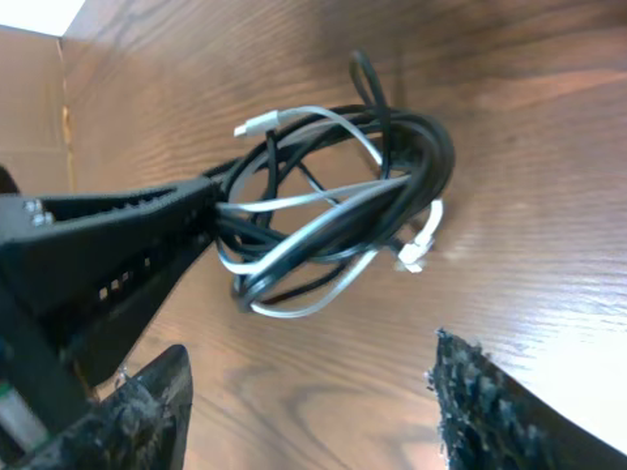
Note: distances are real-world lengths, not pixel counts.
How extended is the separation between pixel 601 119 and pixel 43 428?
0.824 ft

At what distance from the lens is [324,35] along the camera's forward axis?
316mm

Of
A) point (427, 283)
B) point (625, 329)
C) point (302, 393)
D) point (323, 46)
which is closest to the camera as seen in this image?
point (625, 329)

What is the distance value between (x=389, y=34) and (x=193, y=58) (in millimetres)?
257

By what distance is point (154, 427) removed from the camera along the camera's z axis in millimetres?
72

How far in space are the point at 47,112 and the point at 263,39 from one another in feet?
2.001

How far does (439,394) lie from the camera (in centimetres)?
9.2

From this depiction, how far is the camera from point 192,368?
1.688 feet

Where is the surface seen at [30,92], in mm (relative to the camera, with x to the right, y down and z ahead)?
(-517, -261, 754)

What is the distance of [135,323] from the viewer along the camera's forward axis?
13.7cm

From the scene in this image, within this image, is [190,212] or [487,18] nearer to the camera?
[190,212]

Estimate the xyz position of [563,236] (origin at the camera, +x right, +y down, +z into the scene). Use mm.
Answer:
(126, 1, 216)

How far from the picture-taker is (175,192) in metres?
0.157

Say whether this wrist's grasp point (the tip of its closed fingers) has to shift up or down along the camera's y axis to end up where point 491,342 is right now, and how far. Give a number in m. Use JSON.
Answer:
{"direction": "down", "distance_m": 0.028}

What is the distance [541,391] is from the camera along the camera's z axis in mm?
229

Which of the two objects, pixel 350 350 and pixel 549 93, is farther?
pixel 350 350

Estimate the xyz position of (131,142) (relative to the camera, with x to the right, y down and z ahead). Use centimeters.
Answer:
(-25.6, -12.9, 58.7)

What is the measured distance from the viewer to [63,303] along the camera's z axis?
115 mm

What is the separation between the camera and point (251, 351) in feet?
1.386

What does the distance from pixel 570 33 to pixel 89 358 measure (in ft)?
0.811

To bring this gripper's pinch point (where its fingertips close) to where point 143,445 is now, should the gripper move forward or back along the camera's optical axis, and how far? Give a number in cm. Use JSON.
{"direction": "back", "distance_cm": 2.7}

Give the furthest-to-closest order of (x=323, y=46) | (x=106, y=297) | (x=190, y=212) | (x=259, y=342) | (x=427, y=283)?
(x=259, y=342) > (x=323, y=46) > (x=427, y=283) > (x=190, y=212) > (x=106, y=297)

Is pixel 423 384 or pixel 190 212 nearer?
pixel 190 212

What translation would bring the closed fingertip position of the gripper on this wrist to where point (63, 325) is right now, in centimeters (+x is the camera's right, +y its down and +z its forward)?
(-7.1, -0.8, 2.8)

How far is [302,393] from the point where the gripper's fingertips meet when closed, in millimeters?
296

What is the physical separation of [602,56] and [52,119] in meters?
0.862
